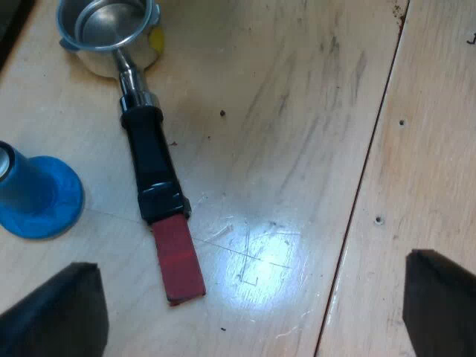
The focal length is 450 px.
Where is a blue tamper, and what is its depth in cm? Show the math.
Pixel: (42, 200)
Edges: (42, 155), (42, 238)
Size in pixels = 238 - 155 = 83 px
Real size ≈ 5.0 cm
Depth = focal length · real size / size in pixels = 450 · 5.0 / 83 = 27.1 cm
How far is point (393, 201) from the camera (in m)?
0.291
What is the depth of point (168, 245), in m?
0.254
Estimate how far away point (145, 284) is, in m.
0.269
